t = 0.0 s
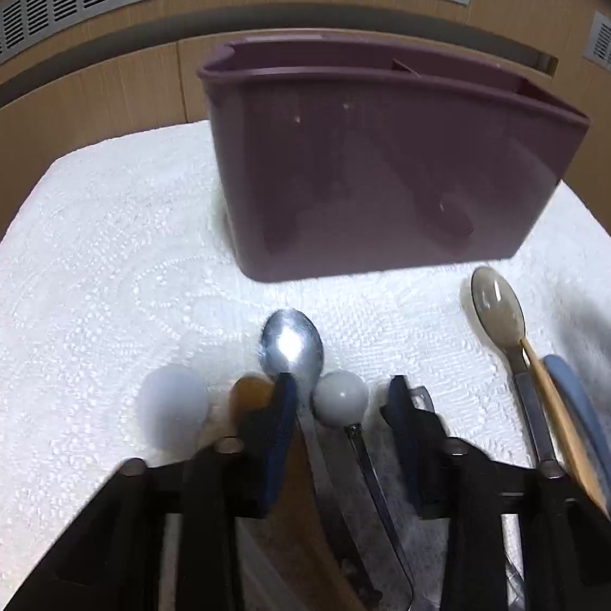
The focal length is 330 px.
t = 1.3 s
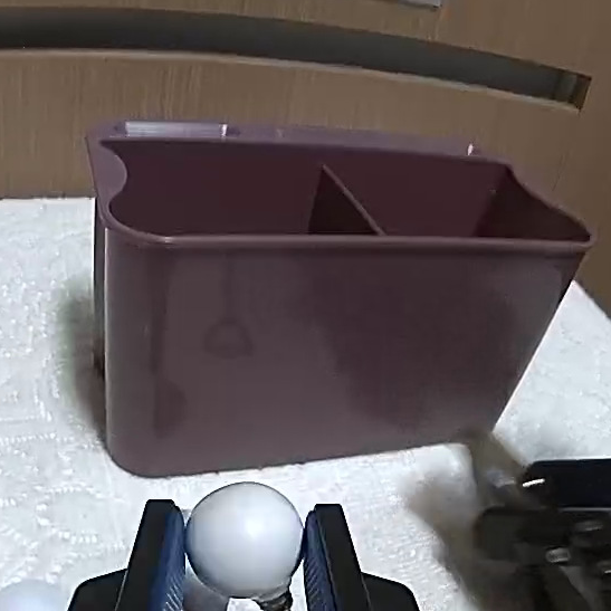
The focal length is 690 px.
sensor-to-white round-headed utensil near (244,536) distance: 4.5 inches.
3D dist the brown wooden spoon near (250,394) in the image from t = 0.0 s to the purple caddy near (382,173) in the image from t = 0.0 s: 4.0 inches.
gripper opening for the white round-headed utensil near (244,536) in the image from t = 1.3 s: 0.8 inches.
